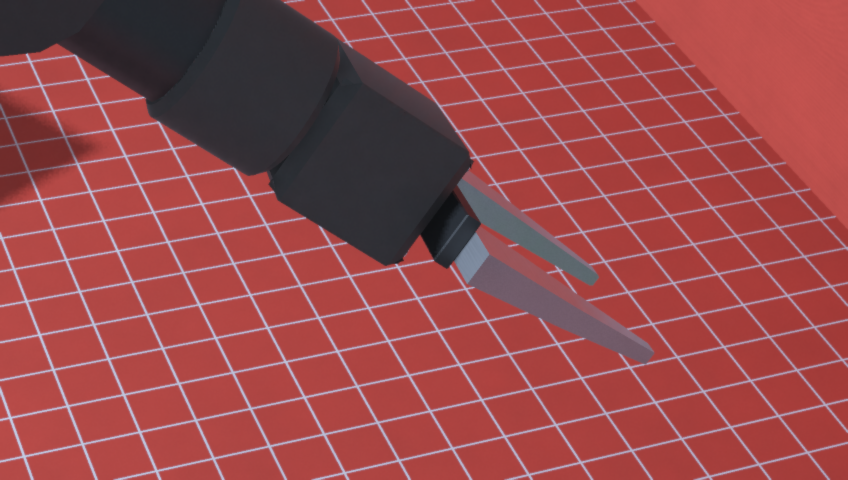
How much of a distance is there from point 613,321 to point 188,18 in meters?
0.17

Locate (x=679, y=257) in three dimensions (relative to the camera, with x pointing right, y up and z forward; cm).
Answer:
(13.6, -0.9, 104.5)

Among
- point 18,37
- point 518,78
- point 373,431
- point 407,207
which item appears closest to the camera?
point 18,37

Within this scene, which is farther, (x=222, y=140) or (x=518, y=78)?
(x=518, y=78)

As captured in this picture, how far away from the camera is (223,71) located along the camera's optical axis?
1.967 ft

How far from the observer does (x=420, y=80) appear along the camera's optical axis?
116.3cm

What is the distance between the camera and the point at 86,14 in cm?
58.8

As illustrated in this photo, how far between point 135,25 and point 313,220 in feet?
0.28

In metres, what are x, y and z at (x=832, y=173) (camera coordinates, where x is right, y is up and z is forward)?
(0.226, 0.037, 1.084)

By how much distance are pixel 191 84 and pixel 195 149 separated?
49.0cm

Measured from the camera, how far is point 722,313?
101.0 centimetres

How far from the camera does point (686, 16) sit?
1.20m

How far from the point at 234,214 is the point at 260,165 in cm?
42.5

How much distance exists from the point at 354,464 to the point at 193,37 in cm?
34.4

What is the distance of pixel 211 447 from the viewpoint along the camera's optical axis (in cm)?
89.9

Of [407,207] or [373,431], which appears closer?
[407,207]

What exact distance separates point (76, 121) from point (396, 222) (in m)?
0.51

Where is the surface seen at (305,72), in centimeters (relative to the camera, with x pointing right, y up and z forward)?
(-3.7, 5.2, 61.0)

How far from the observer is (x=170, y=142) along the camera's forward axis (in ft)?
3.58

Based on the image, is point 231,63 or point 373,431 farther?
point 373,431

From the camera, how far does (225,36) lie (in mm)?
598

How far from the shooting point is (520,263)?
0.62 meters

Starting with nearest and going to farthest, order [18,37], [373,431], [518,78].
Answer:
[18,37] → [373,431] → [518,78]
